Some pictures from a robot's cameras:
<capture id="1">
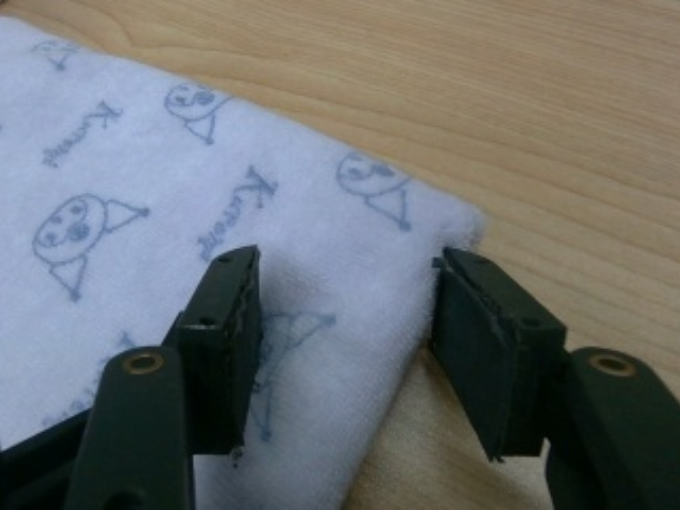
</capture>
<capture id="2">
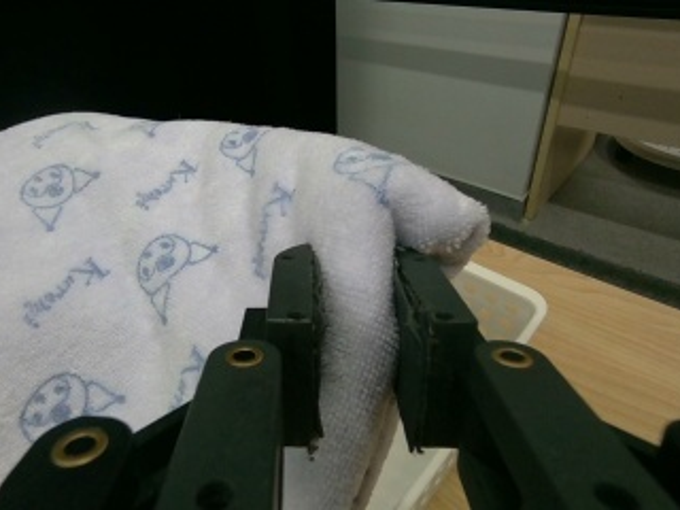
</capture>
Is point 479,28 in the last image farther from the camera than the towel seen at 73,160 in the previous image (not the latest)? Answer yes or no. yes
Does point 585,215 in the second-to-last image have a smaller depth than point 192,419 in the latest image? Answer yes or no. no
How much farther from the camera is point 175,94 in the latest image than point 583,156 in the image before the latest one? 90.8 cm
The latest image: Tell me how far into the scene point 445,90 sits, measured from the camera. about 135.1 cm
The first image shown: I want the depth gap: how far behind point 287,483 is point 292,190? about 3.0 cm
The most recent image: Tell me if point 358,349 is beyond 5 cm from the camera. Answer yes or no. yes
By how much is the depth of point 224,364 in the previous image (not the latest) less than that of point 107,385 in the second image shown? 3.9 cm
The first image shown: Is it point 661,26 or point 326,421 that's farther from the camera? point 661,26
